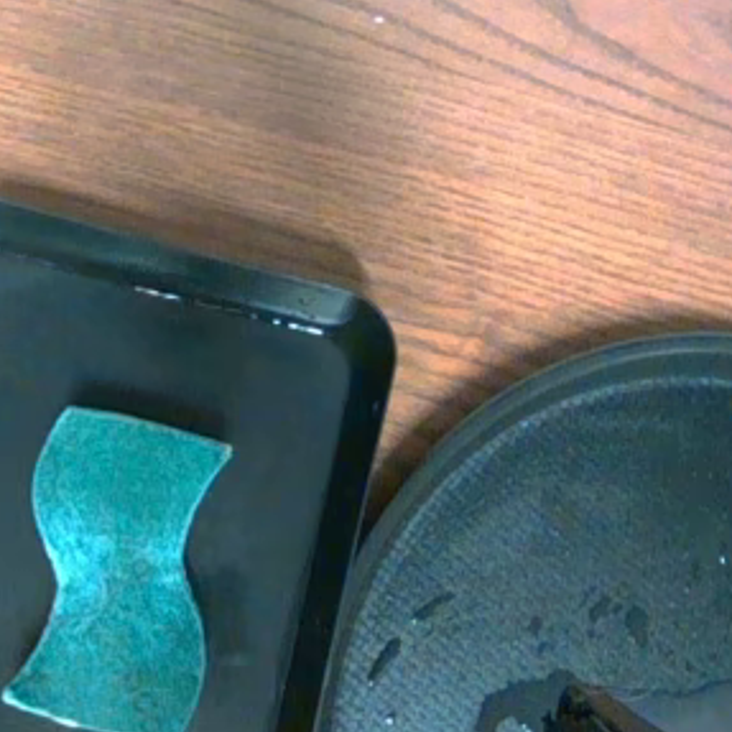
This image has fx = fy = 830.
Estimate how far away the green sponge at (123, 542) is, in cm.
30.2
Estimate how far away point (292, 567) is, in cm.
34.2
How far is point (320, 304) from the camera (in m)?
0.34
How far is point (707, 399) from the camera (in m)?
0.37
